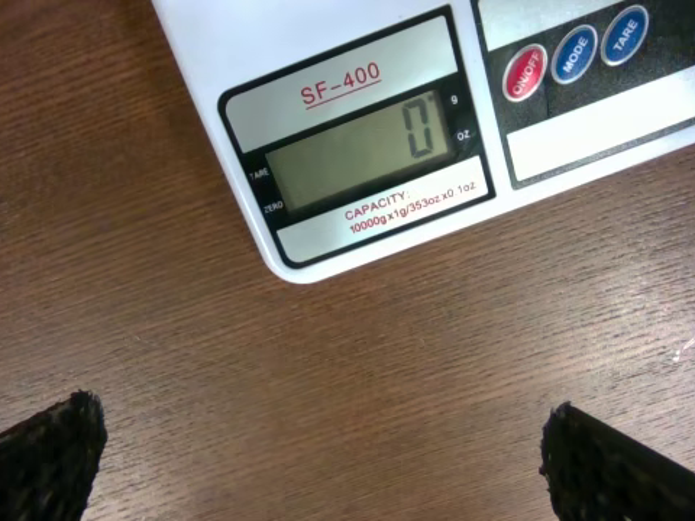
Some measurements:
<question>Is there a scale in this image?</question>
<answer>Yes.</answer>
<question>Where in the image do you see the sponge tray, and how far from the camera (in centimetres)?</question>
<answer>No sponge tray visible.</answer>
<question>Of the point at column 679, row 139 and the point at column 451, row 498, which sits deeper in the scene?</question>
<answer>The point at column 451, row 498.</answer>
